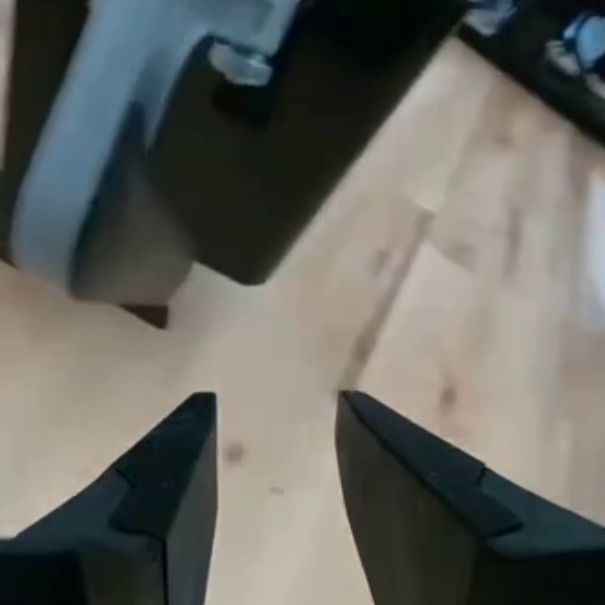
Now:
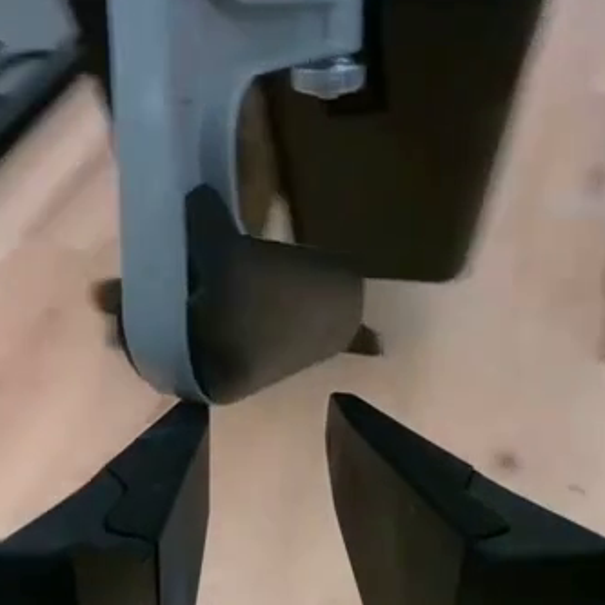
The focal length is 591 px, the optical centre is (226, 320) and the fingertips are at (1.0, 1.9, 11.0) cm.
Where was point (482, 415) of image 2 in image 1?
[235, 408]
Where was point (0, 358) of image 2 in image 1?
out of view
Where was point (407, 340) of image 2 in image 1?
[196, 325]
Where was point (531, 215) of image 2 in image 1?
[324, 266]
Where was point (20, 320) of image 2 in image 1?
out of view
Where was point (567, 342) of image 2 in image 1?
[313, 376]
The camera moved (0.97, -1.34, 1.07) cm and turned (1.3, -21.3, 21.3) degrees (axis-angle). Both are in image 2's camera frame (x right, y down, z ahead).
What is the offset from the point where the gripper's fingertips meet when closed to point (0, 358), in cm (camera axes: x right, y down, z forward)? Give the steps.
In image 1: out of view, so can't triangulate
Depth ≈ 28.5 cm
Right of the camera = (x - centre x) · depth / focal length = (0 - 226) · 28.5 / 591 = -10.9 cm
Down from the camera = (y - centre y) · depth / focal length = (358 - 320) · 28.5 / 591 = 1.8 cm
From the fingertips = (right, down, depth) - fingertips = (-10.9, 1.8, 28.5) - (1.0, 1.9, 11.0) = (-11.9, -0.1, 17.5) cm
Is that point where the fingertips would close? no
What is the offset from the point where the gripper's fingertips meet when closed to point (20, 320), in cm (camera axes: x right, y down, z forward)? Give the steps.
In image 1: out of view, so can't triangulate
Depth ≈ 29.8 cm
Right of the camera = (x - centre x) · depth / focal length = (20 - 226) · 29.8 / 591 = -10.4 cm
Down from the camera = (y - centre y) · depth / focal length = (320 - 320) · 29.8 / 591 = 0.0 cm
From the fingertips = (right, down, depth) - fingertips = (-10.4, 0.0, 29.8) - (1.0, 1.9, 11.0) = (-11.4, -1.9, 18.8) cm
Is that point where the fingertips would close? no
